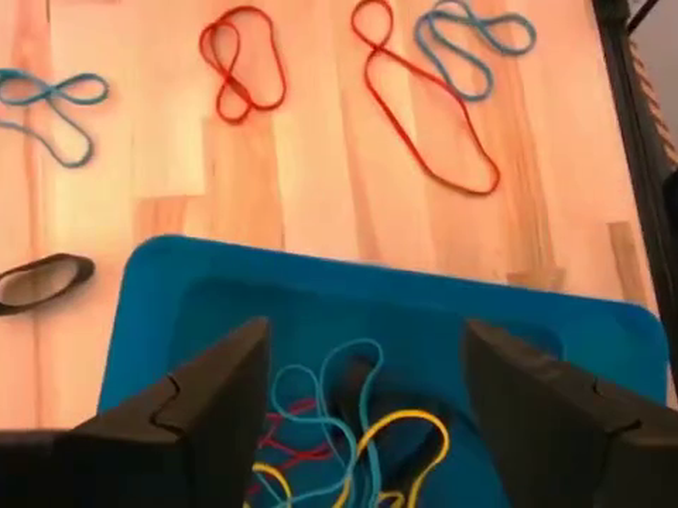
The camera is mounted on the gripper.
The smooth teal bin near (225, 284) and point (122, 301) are 7.5 cm apart.
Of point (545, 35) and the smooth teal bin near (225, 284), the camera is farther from point (545, 35).
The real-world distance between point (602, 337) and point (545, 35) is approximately 20.6 cm.
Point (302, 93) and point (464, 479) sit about 24.9 cm from each other.
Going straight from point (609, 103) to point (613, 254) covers 10.4 cm.
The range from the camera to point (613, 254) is 29.6 cm.
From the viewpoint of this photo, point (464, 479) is 25.9 cm away.
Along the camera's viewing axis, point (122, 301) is 19.2 cm out.
